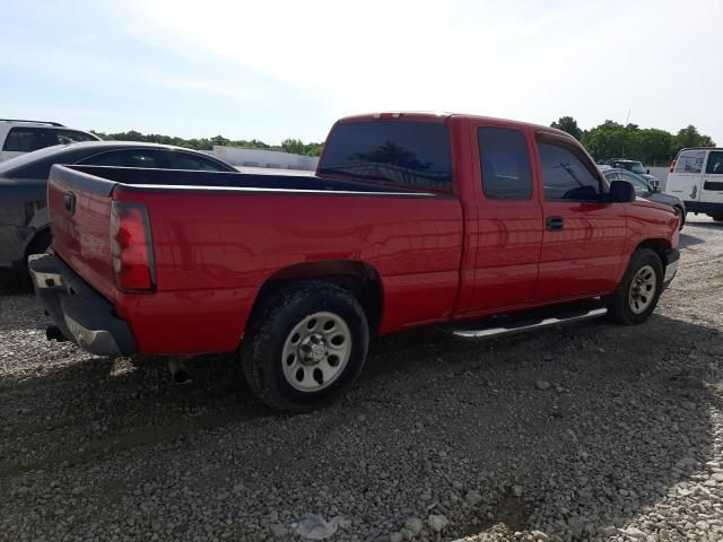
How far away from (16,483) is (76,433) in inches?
19.1

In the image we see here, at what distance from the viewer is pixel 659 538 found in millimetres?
2582

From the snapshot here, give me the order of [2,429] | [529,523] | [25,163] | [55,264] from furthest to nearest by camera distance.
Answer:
[25,163] → [55,264] → [2,429] → [529,523]

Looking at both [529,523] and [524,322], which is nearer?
[529,523]

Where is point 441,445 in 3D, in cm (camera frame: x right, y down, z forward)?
(46, 101, 323)

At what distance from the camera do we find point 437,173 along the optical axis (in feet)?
13.5

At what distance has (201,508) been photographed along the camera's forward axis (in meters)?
2.57

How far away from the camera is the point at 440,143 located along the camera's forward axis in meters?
4.12

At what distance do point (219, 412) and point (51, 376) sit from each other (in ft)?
4.20

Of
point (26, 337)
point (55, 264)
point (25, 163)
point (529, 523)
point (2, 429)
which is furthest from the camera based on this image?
point (25, 163)

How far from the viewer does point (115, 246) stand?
2.76 m

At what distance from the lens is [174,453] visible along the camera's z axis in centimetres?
301

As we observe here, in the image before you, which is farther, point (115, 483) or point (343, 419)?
point (343, 419)

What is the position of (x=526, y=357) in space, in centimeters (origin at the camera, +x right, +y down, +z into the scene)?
(139, 72, 468)

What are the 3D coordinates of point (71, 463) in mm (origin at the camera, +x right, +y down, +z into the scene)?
(-1482, 985, 2859)

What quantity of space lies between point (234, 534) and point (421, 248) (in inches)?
80.1

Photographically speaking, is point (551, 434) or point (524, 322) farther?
point (524, 322)

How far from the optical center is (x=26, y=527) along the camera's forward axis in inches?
93.5

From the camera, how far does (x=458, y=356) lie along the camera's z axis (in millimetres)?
4621

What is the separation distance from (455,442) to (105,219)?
229 cm

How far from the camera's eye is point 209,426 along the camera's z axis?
3.31m

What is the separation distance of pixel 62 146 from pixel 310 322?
433cm

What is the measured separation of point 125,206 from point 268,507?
1584 mm
